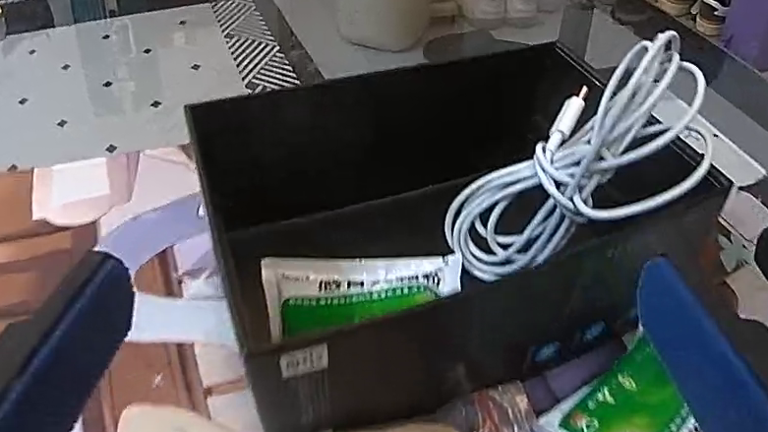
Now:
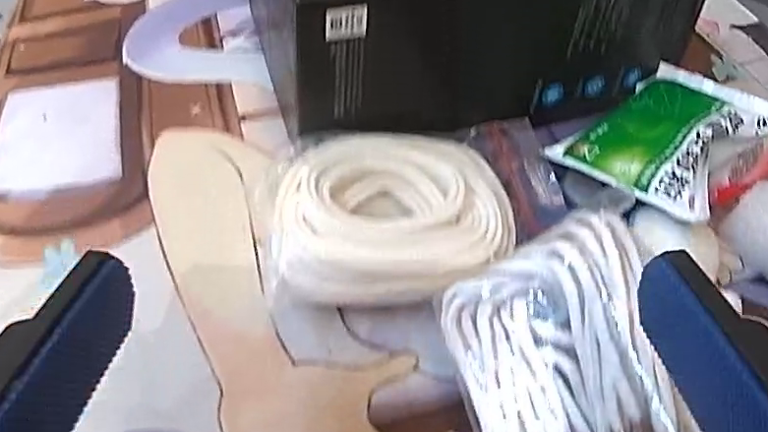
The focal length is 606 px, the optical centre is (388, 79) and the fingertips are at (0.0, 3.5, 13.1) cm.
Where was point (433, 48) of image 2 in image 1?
[407, 351]
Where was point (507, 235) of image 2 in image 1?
out of view
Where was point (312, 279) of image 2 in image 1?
out of view
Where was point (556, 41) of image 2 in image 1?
[549, 313]
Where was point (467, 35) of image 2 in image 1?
[446, 337]
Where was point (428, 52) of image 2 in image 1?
[402, 355]
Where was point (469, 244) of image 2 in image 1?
out of view
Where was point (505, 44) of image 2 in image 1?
[492, 326]
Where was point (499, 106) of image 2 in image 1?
[488, 376]
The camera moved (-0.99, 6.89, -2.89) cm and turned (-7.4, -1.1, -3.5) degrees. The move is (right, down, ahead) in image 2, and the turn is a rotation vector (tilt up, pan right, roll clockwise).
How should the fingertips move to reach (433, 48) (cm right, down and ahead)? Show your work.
Match in image 1: (407, 351)
Lens distortion: too large to triangulate
Estimated depth ~ 19.8 cm
Right of the camera = (x - centre x) * depth / focal length = (433 - 388) * 19.8 / 606 = 1.5 cm
Down from the camera = (y - centre y) * depth / focal length = (48 - 79) * 19.8 / 606 = -1.0 cm
From the fingertips = (right, down, depth) - fingertips = (1.5, -1.0, 19.8) - (0.0, 3.5, 13.1) = (1.5, -4.5, 6.7) cm
Is that point where the fingertips would close? no
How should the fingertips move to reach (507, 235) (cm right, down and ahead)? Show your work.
Match in image 1: out of view, so can't triangulate
Estimated depth ~ 18.9 cm
Right of the camera ~ 3.9 cm
Down from the camera ~ 5.1 cm
From the fingertips = (right, down, depth) - fingertips = (3.9, 5.1, 18.9) - (0.0, 3.5, 13.1) = (3.9, 1.6, 5.8) cm
Is that point where the fingertips would close? no
